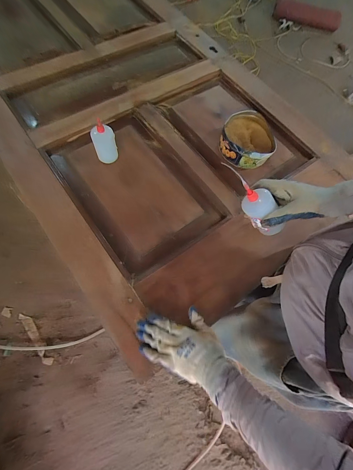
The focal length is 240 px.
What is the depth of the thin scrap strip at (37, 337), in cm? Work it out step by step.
Opposite edges: (22, 313), (50, 365)
Actual size ≈ 28.3 cm
Apparent size = √((50 - 22)² + (365 - 313)²) = 59 px
Distance from the camera = focal length × actual size / apparent size = 240 × 28.3 / 59 = 115.1 cm
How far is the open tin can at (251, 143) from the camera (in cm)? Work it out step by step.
Opposite edges: (247, 109), (247, 169)
Actual size ≈ 17.0 cm
Apparent size = 169 - 109 = 60 px
Distance from the camera = focal length × actual size / apparent size = 240 × 17.0 / 60 = 68.0 cm
